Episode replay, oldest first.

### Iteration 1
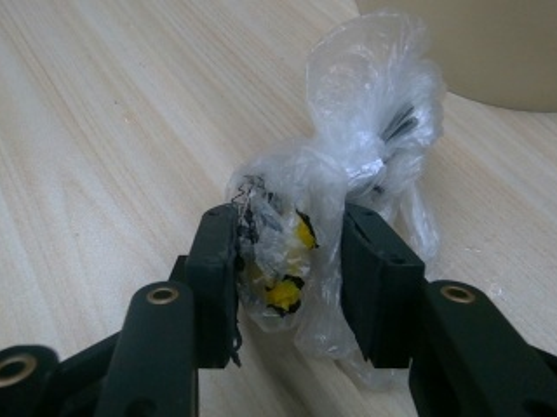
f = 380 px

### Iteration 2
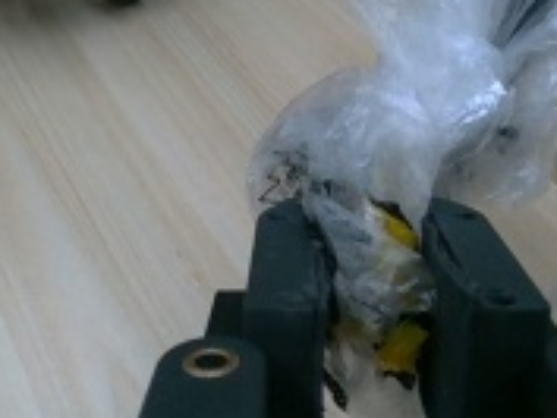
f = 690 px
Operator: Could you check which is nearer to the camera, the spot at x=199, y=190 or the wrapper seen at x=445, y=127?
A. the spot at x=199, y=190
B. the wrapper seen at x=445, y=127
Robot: B
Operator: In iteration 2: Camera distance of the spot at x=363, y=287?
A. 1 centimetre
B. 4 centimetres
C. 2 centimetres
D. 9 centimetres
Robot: D
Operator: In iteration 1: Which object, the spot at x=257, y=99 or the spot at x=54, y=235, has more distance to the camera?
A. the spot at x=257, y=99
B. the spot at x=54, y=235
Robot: A
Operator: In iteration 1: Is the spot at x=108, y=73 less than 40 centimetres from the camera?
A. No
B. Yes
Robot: B
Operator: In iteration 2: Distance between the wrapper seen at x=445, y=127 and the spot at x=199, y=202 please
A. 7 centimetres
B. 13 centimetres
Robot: B
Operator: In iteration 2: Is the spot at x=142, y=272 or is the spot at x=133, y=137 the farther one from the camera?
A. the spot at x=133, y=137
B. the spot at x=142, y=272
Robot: A
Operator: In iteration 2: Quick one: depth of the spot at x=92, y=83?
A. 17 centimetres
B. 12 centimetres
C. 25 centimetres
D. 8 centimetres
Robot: C
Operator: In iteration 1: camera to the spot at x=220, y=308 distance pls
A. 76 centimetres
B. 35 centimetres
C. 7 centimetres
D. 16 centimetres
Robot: C
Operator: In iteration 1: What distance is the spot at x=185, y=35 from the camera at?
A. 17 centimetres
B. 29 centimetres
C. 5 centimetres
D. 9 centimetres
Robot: A
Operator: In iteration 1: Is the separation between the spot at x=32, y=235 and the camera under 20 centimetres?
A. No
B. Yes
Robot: B
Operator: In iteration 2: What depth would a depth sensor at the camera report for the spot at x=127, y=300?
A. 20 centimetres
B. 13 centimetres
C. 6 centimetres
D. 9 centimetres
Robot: A
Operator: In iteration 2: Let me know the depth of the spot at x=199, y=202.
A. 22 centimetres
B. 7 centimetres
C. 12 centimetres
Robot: A
